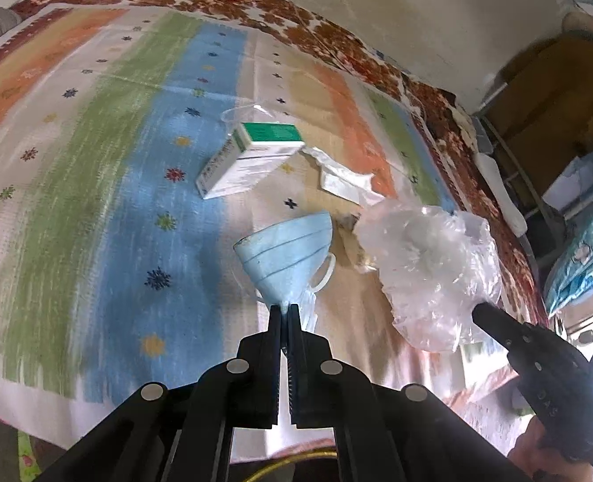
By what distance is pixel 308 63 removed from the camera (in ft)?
2.050

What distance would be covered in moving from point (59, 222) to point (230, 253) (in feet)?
0.568

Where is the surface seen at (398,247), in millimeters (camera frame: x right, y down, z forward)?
(73, 5, 184)

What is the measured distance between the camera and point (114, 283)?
18.5 cm

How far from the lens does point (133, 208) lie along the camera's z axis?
0.224m

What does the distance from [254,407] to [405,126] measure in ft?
2.835

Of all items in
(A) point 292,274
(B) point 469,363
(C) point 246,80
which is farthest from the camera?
(C) point 246,80

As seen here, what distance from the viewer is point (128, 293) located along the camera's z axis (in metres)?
0.188

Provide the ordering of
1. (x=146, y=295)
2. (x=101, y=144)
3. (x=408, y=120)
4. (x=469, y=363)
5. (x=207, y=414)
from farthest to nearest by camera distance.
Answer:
(x=408, y=120), (x=469, y=363), (x=101, y=144), (x=146, y=295), (x=207, y=414)

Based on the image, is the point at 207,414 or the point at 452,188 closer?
the point at 207,414

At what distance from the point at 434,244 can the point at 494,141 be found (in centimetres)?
133.0

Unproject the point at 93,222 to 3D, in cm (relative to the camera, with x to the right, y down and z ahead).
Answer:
(-18.3, -1.9, 19.6)

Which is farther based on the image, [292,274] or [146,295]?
[146,295]

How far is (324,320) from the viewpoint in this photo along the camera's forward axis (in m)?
0.266

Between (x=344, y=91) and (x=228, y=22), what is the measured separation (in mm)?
381

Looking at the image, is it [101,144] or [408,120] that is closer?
[101,144]

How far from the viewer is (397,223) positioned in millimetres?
186

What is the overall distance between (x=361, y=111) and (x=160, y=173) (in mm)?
525

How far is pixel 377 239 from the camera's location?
0.191 meters

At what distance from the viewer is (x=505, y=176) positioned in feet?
3.158

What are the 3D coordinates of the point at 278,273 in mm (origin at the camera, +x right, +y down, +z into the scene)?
(-8, 14, 115)

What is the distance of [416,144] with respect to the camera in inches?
27.97

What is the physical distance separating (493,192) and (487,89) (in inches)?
24.94
